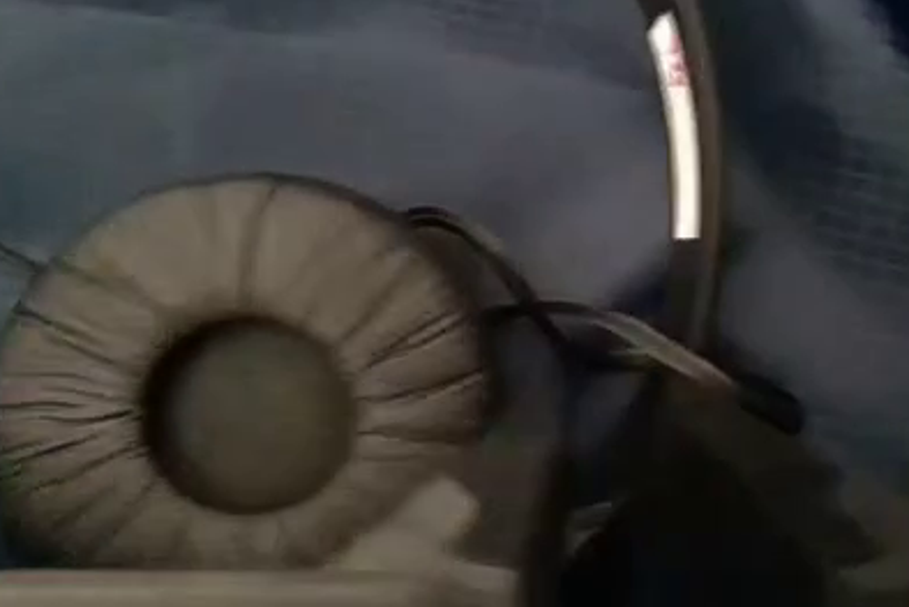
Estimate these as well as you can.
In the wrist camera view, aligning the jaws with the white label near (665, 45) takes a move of 0.8cm right and 5.0cm up.
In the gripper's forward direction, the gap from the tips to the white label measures 3.2cm.
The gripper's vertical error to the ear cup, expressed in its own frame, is 0.5cm up.
